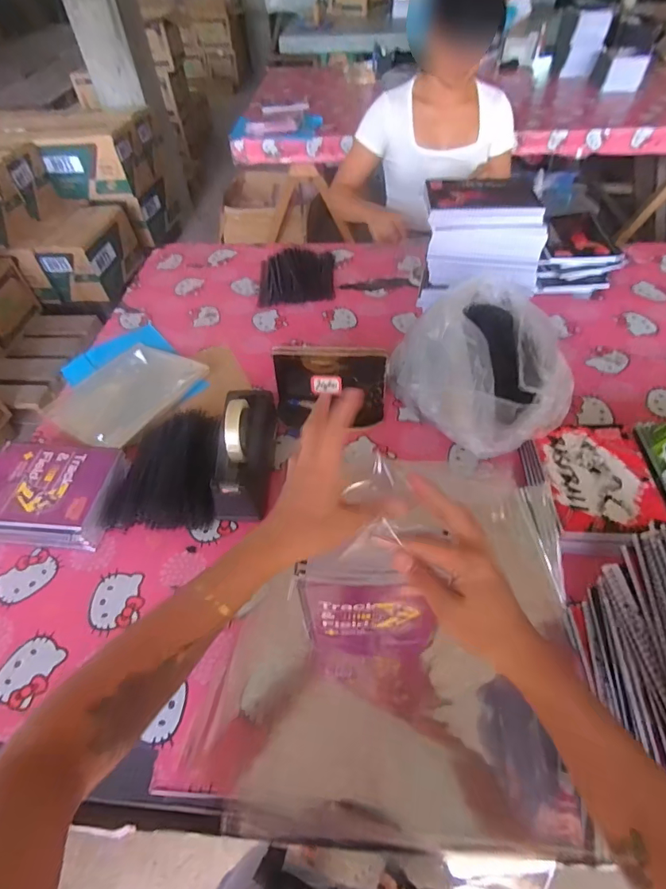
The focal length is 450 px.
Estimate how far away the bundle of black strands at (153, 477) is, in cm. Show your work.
Opposite edges: (188, 410), (188, 530)
Physical size ≈ 19.3 cm
Size in the image = 530 − 410 = 120 px
Distance from the camera = focal length × physical size ÷ size in the image = 450 × 19.3 ÷ 120 = 72.4 cm
